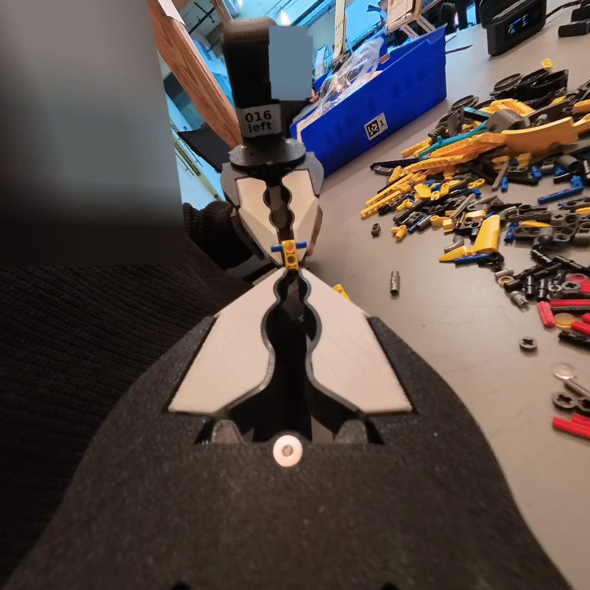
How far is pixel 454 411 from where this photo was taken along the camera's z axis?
0.064m

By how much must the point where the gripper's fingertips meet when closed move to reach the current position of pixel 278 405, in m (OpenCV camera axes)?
(-0.013, 0.103, 0.045)

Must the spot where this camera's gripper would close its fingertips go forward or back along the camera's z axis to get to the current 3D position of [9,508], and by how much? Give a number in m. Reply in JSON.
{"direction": "back", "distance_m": 0.031}

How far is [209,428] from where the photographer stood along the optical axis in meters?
0.061

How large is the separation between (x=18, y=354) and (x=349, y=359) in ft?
0.636

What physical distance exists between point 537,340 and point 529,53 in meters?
0.564

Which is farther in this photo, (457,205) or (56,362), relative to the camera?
(457,205)

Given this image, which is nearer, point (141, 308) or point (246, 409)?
point (246, 409)

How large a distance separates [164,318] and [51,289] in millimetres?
77

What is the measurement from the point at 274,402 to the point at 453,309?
159mm

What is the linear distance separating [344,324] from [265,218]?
122 mm

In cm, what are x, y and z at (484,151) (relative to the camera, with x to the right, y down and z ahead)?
(19.8, -15.1, 25.9)

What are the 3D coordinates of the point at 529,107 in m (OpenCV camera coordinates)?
(0.257, -0.205, 0.271)

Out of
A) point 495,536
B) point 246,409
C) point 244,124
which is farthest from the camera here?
point 244,124

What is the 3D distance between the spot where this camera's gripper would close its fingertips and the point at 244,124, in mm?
176

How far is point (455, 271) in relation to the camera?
198mm

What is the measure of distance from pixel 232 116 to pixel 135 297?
1939 millimetres

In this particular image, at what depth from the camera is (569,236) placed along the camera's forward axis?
160mm

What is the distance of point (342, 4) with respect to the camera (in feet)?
5.773

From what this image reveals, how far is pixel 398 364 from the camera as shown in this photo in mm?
77

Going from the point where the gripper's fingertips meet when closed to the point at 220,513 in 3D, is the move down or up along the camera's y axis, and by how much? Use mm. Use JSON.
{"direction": "down", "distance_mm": 53}

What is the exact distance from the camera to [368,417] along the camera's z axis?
63mm

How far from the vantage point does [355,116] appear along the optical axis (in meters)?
0.463

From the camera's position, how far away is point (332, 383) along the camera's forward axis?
0.071 m

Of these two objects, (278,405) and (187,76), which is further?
(187,76)

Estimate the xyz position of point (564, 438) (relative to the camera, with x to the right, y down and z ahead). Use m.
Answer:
(0.118, 0.063, 0.108)

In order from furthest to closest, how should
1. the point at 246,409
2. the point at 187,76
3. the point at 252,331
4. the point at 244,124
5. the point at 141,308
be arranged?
the point at 187,76
the point at 244,124
the point at 141,308
the point at 252,331
the point at 246,409
